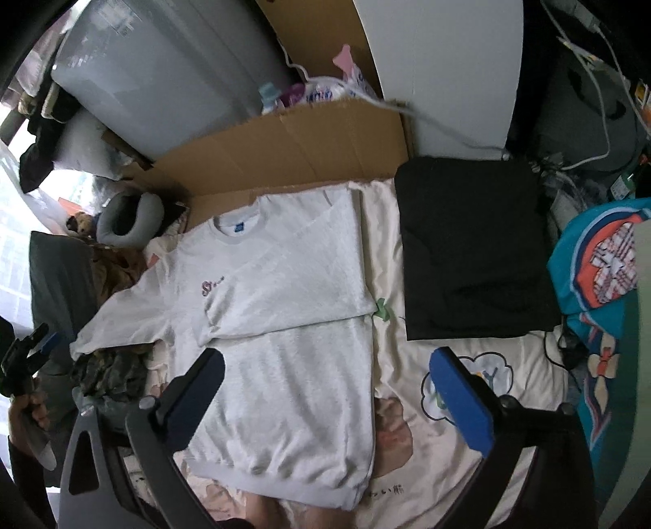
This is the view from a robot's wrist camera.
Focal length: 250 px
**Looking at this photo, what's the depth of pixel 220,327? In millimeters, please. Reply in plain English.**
The distance between the lens and pixel 220,327 is 540mm.

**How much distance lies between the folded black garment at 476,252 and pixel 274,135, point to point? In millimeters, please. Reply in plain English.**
Going straight from the folded black garment at 476,252 to pixel 274,135 covers 451mm.

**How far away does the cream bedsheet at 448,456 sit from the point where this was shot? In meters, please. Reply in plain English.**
Relative to the camera, the cream bedsheet at 448,456 sits at a depth of 0.324m.

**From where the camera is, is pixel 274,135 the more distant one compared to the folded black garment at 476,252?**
yep

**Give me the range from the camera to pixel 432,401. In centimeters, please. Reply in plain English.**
The estimated depth of pixel 432,401 from the camera is 36.4cm.

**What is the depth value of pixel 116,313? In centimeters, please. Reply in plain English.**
Pixel 116,313 has a depth from the camera of 57.9cm.

